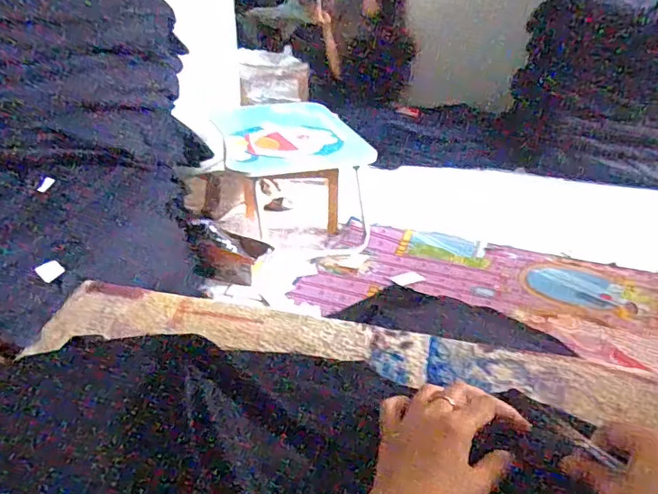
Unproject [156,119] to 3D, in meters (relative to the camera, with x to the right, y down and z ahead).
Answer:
(-0.341, -0.252, 1.032)

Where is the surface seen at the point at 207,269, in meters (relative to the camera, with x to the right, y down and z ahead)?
(-0.283, 0.054, 1.218)

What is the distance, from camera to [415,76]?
2.284 meters

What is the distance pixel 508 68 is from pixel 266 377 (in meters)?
2.008

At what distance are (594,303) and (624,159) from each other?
2.925 ft

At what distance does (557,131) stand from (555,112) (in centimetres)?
7.2

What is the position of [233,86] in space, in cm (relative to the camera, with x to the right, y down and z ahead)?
(-37.6, -62.7, 204.7)

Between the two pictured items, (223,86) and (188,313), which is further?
(223,86)

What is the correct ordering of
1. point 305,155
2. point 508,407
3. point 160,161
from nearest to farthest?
point 508,407 < point 160,161 < point 305,155

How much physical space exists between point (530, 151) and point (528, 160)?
1.24 inches

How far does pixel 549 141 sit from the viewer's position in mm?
1966

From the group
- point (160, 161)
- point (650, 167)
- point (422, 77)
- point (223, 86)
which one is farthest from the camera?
point (422, 77)

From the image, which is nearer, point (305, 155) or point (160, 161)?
point (160, 161)

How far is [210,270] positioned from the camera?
1221 millimetres

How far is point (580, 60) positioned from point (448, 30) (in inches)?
22.70

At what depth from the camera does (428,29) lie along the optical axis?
2.187 m

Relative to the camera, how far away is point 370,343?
0.532 m

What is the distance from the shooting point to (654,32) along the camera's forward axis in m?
1.641

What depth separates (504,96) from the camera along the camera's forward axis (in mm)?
2059

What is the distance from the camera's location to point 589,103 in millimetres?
1859

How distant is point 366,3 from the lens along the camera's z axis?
2.227 m

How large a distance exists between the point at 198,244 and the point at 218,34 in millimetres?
1111

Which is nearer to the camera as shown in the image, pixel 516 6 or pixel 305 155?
pixel 305 155
